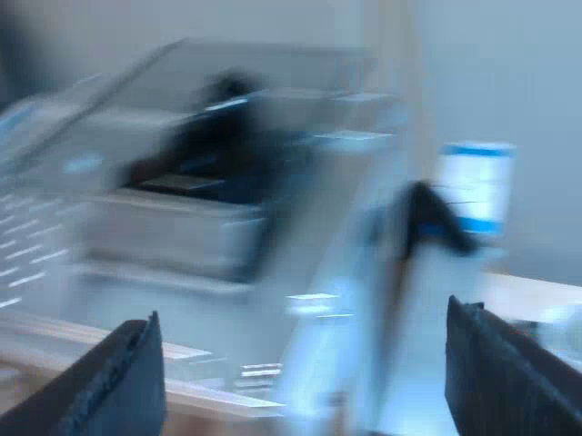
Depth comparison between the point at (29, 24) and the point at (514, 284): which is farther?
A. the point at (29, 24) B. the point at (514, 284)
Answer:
A.
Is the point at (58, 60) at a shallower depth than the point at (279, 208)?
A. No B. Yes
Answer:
A.
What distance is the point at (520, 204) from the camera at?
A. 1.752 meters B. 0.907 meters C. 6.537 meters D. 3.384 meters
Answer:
B.
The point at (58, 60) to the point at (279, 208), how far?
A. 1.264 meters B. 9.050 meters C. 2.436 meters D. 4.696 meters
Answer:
A.
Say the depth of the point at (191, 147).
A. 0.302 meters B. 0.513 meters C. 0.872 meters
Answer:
A.
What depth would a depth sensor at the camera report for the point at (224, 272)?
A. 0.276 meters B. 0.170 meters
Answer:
A.
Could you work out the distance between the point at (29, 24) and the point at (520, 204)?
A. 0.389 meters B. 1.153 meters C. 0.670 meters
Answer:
B.
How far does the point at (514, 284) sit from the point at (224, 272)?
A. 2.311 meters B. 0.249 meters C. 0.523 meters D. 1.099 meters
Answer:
C.
